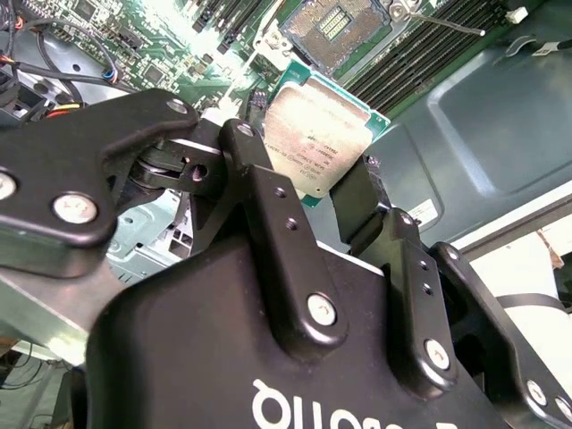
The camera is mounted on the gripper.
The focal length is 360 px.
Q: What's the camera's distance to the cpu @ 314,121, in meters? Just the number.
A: 0.143
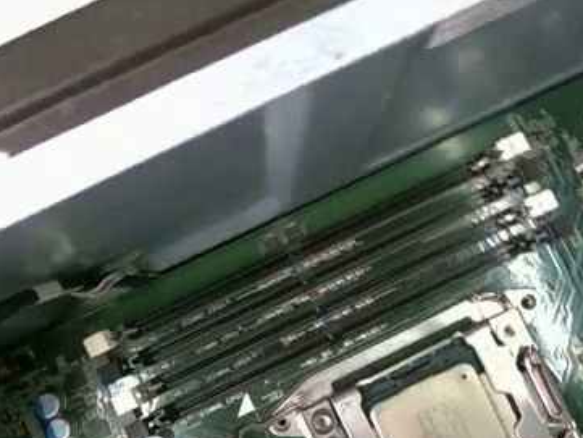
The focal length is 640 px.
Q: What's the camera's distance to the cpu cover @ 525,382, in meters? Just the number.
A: 0.210
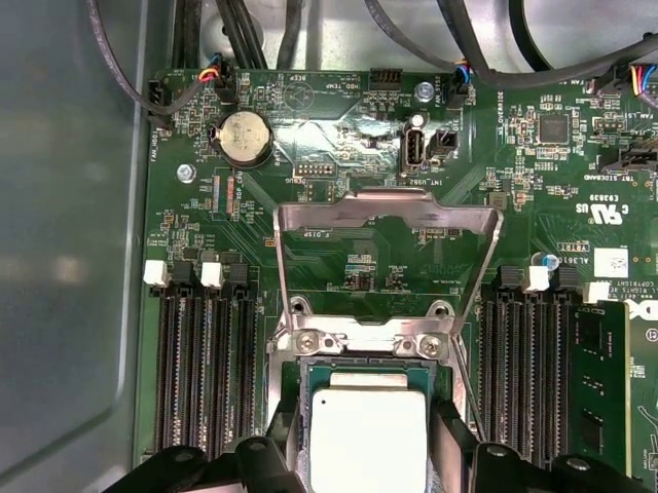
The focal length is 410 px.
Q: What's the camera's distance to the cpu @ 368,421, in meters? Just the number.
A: 0.146
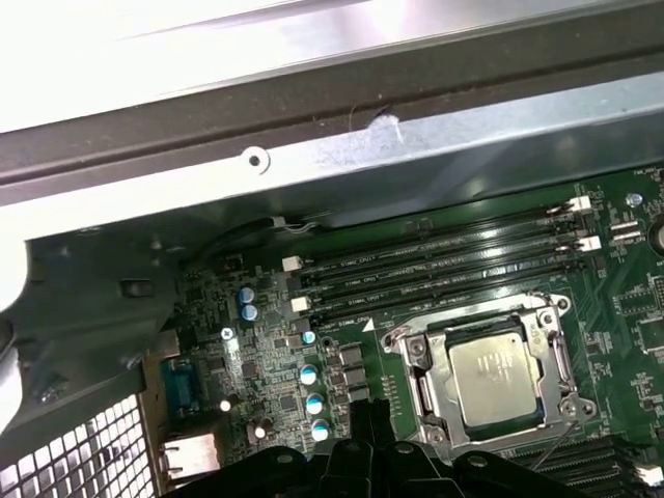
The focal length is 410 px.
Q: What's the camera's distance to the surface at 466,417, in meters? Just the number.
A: 0.206
